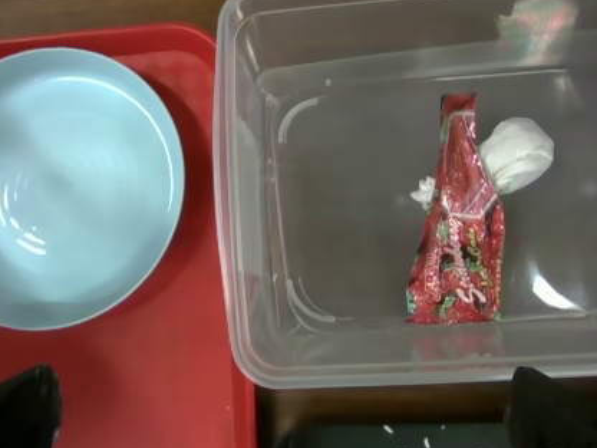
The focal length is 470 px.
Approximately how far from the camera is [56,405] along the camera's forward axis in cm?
9.4

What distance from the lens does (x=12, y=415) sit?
7.8 cm

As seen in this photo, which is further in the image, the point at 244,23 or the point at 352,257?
the point at 352,257

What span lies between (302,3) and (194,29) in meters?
0.119

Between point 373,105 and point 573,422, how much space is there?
26.1 centimetres

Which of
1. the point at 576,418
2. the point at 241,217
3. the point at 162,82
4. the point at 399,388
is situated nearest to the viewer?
the point at 576,418

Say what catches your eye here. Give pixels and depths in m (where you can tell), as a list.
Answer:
- clear tub (474, 355)
- red wrapper (459, 233): 0.269 m

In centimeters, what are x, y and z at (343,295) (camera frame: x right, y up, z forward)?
(2.8, -4.5, 29.9)

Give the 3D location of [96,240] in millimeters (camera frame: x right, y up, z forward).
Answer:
(-134, -11, 304)

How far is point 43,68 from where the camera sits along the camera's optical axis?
0.308 m

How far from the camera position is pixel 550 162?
276mm

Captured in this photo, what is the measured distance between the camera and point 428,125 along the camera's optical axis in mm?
310

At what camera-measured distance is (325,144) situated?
31.0 cm

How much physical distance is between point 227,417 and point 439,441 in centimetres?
13.0

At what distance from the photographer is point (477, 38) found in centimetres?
29.2

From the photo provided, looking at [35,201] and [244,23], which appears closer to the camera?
[244,23]

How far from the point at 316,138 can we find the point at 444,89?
9.1 cm

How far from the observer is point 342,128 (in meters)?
0.311
